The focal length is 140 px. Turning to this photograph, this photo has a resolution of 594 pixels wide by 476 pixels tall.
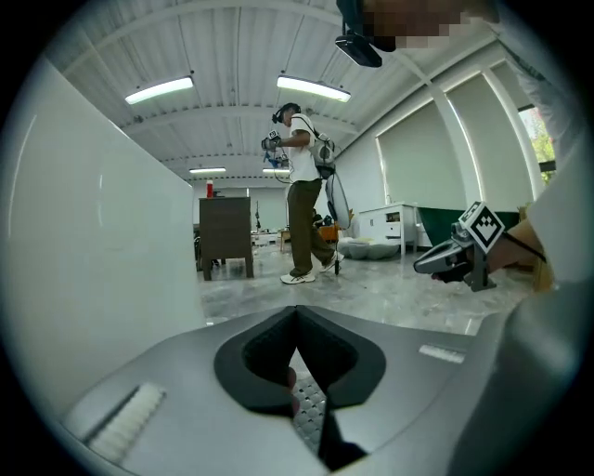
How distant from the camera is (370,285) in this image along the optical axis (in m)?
0.914

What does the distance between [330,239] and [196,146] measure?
15.414 ft

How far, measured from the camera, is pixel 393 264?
1398 mm

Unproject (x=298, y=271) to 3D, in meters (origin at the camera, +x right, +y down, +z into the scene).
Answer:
(0.011, 0.268, 1.108)

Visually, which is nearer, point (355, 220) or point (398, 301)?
point (398, 301)

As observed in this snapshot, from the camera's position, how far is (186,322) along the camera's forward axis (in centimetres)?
28.0

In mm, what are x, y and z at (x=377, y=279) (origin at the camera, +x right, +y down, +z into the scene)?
(650, 339, 1027)

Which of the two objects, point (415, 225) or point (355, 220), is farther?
point (355, 220)

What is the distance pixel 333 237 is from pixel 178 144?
5.097 m

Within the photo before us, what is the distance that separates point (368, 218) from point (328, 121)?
2282 millimetres

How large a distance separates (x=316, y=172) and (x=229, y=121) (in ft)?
9.698

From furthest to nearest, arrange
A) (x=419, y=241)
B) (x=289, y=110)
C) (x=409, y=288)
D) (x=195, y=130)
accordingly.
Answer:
(x=195, y=130), (x=419, y=241), (x=289, y=110), (x=409, y=288)

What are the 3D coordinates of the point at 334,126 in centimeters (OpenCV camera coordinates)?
(82.9, -244.1, 258.5)

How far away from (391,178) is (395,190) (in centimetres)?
28.1

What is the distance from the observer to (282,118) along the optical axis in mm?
1070

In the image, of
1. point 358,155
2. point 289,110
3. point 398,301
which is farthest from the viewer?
point 358,155

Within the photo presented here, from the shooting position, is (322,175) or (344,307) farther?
(322,175)

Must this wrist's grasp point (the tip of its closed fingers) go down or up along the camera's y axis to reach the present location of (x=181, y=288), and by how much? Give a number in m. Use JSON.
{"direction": "down", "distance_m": 0.080}

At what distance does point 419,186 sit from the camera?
6.688 ft

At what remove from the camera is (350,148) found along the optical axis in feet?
11.414

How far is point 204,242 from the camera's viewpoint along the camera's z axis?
3.737 feet

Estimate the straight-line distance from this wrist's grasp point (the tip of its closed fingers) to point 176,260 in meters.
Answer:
0.358

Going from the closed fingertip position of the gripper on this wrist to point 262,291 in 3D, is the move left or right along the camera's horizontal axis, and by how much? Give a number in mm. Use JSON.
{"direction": "left", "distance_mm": 256}

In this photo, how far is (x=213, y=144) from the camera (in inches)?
120.86

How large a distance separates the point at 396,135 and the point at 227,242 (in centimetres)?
365.3

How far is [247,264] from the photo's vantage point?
4.163ft

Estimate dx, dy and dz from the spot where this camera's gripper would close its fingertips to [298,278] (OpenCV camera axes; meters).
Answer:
(0.003, 0.276, 0.995)
